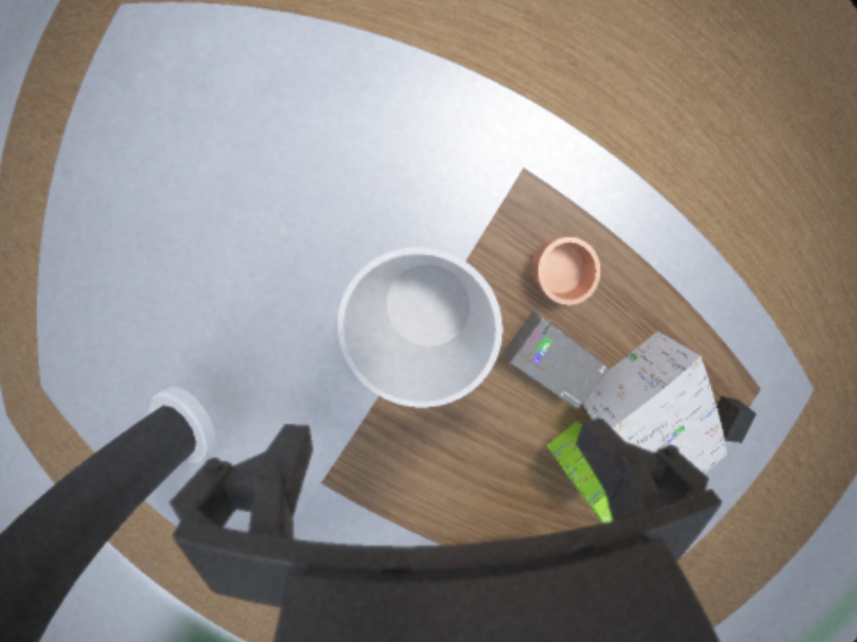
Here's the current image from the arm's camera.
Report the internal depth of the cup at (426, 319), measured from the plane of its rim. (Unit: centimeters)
approx. 7 cm
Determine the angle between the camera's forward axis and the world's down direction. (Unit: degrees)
approx. 15°
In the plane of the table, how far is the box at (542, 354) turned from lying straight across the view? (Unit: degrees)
approx. 33°
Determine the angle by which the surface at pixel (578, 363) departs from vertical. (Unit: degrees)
approx. 89°
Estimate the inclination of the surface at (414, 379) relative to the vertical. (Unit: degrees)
approx. 8°
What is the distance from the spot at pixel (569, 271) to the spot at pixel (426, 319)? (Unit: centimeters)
approx. 11 cm
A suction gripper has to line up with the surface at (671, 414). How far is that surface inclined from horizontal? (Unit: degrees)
approx. 0°
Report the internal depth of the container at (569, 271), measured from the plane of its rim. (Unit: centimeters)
approx. 2 cm
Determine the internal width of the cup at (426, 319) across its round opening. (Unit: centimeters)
approx. 8 cm
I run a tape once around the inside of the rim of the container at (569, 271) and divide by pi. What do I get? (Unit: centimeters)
approx. 4 cm
